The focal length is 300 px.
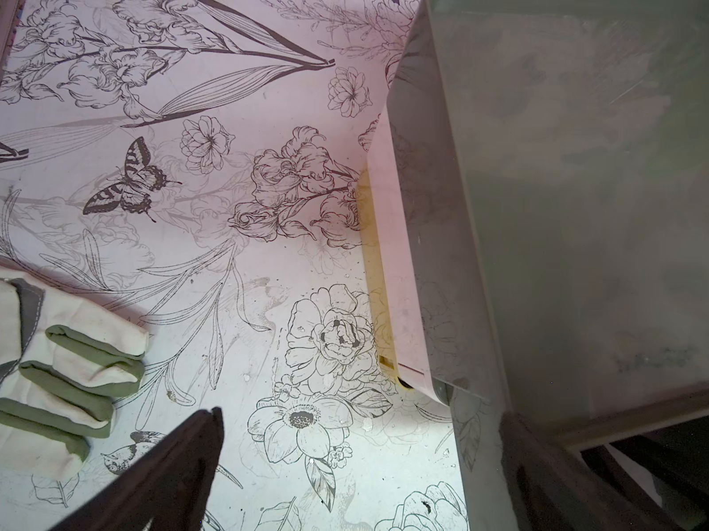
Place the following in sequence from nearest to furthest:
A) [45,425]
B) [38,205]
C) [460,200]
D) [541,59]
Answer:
[460,200] < [541,59] < [45,425] < [38,205]

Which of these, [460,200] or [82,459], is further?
[82,459]

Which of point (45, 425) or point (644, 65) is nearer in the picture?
point (644, 65)

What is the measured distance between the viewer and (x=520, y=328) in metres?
0.117

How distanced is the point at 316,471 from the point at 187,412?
0.432 ft

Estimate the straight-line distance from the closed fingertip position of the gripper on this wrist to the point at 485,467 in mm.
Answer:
73

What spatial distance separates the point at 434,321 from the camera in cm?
16.1

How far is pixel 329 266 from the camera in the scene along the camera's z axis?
326 millimetres

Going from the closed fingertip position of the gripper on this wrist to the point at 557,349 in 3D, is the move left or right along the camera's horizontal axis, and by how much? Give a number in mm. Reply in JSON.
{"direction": "right", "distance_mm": 80}

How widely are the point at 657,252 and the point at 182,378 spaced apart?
0.357 m

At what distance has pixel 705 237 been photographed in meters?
0.141

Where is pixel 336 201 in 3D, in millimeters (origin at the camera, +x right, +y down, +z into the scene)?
(-21, -69, 339)

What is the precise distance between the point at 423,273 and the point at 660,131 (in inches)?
5.45

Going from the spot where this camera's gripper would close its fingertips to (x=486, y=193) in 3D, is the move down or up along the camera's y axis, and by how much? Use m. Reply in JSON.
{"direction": "up", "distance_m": 0.078}

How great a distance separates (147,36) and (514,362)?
0.471 meters

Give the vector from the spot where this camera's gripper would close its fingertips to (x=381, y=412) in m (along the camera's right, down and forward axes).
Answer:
(0.025, 0.092, 0.211)

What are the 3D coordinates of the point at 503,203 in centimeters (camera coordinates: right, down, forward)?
(6.4, -2.5, 12.6)

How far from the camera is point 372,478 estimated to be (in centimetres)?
29.5

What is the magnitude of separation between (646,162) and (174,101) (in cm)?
41.4

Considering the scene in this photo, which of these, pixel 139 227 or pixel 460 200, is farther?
pixel 139 227

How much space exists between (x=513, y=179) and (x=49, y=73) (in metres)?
0.467

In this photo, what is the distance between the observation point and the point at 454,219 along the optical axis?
129 mm

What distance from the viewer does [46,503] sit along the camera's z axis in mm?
259

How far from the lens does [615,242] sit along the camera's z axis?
0.435 ft

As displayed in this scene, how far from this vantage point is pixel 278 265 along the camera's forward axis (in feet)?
1.046

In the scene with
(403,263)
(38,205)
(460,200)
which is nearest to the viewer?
(460,200)

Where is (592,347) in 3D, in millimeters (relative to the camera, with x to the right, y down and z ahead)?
(100, 32, 122)
